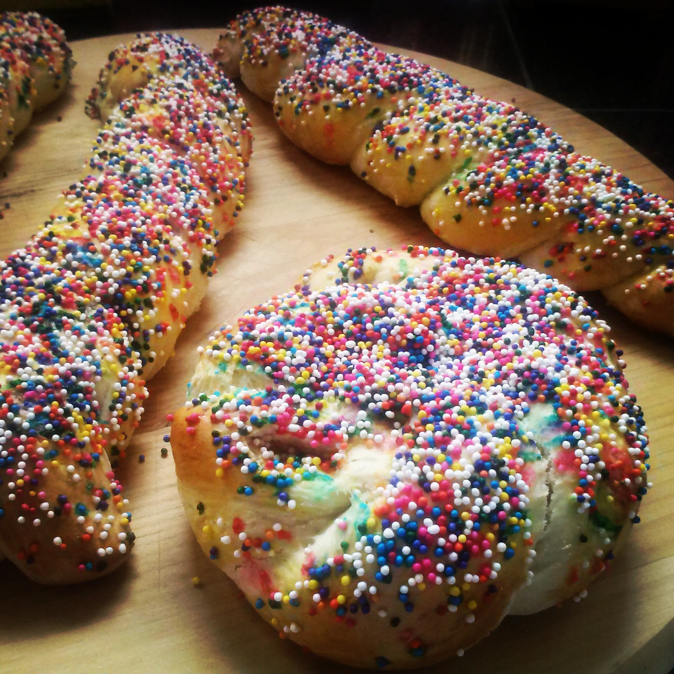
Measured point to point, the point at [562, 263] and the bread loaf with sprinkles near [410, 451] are 10.5 cm apart.
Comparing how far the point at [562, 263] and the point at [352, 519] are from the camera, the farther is the point at [562, 263].
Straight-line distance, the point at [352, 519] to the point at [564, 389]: 6.5 cm.
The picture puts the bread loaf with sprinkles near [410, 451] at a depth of 23.7 cm.
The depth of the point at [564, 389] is 24.8 cm.
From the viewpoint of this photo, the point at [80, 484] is 24.8 cm away.
